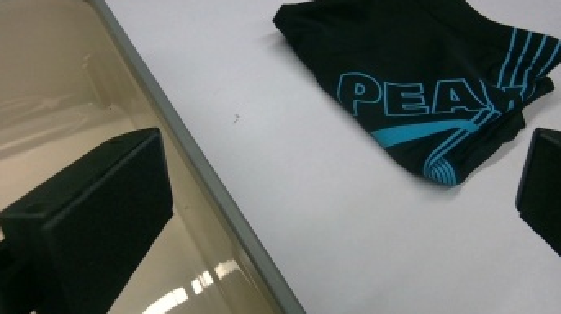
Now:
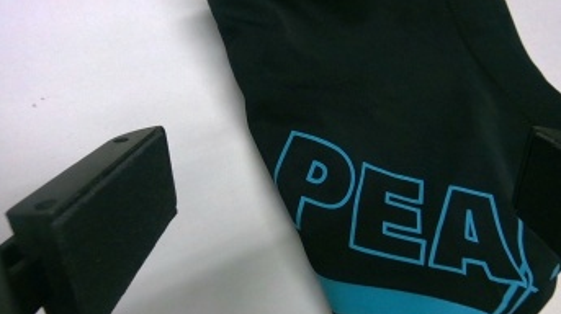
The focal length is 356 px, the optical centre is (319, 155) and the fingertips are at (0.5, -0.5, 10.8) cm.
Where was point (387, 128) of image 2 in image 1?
[394, 64]
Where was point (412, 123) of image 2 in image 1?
[409, 59]
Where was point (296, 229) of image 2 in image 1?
[355, 117]
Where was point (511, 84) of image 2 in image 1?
[466, 28]
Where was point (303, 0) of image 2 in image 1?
[330, 16]
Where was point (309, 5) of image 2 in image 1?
[334, 18]
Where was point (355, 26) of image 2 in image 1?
[362, 22]
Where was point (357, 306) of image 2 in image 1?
[396, 139]
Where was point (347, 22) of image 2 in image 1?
[357, 21]
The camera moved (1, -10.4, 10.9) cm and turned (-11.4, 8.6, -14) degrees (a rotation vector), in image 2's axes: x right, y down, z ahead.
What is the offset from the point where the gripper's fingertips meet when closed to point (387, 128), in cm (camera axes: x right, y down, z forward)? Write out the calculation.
In image 1: (394, 64)
Lens distortion: small
With the camera's turn undone = (394, 64) rotated by (11.4, -8.6, 14) degrees = (372, 3)
Disparity in y = 3 - 128 = -125 px
Pixels from centre = 3 - 155 = -152 px
Depth = (focal length * move down - pixels from centre * move ahead) / disparity = (356 * (-10.4) - (-152) * 10.9) / (-125) = (-3702.4 - (-1656.8)) / (-125) = -2045.6 / (-125) = 16.4 cm
Right of the camera = (x - centre x) * depth / focal length = (387 - 319) * 16.4 / 356 = 3.1 cm
Down from the camera = (y - centre y) * depth / focal length = (128 - 155) * 16.4 / 356 = -1.2 cm
From the fingertips = (right, down, depth) - fingertips = (3.1, -1.2, 16.4) - (0.5, -0.5, 10.8) = (2.6, -0.7, 5.6) cm
Between the fingers? no
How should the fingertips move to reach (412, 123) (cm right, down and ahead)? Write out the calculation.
In image 1: (409, 59)
Lens distortion: small
With the camera's turn undone = (409, 59) rotated by (11.4, -8.6, 14) degrees = (388, 3)
Disparity in y = 3 - 123 = -120 px
Pixels from centre = 3 - 155 = -152 px
Depth = (focal length * move down - pixels from centre * move ahead) / disparity = (356 * (-10.4) - (-152) * 10.9) / (-120) = (-3702.4 - (-1656.8)) / (-120) = -2045.6 / (-120) = 17.0 cm
Right of the camera = (x - centre x) * depth / focal length = (412 - 319) * 17.0 / 356 = 4.4 cm
Down from the camera = (y - centre y) * depth / focal length = (123 - 155) * 17.0 / 356 = -1.5 cm
From the fingertips = (right, down, depth) - fingertips = (4.4, -1.5, 17.0) - (0.5, -0.5, 10.8) = (3.9, -1.0, 6.2) cm
Between the fingers? no
